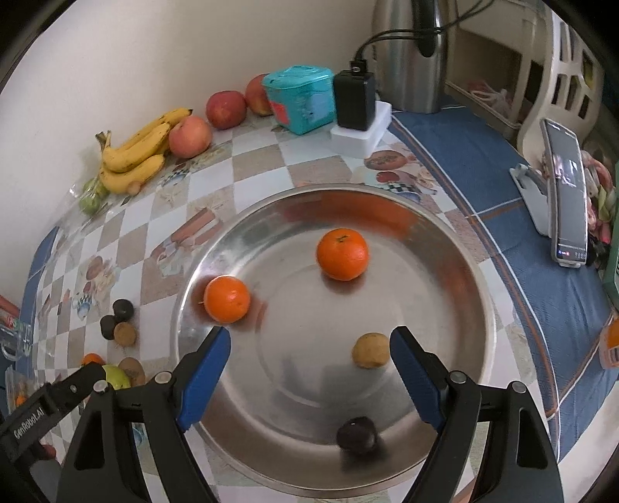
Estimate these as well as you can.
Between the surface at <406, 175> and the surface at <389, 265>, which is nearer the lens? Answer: The surface at <389, 265>
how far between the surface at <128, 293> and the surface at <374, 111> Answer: 0.359 m
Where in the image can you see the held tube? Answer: This photo doesn't show any held tube.
